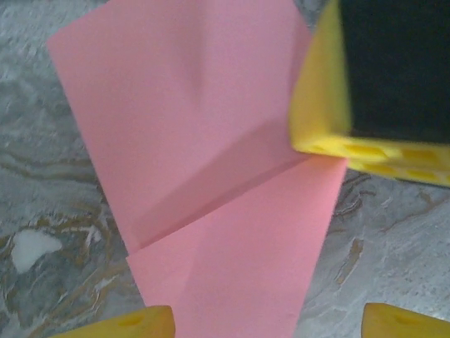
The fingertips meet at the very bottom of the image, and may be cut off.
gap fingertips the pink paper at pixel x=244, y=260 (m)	0.022
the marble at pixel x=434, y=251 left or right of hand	right
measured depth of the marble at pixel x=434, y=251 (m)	0.162
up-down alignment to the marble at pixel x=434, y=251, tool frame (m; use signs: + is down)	0.022
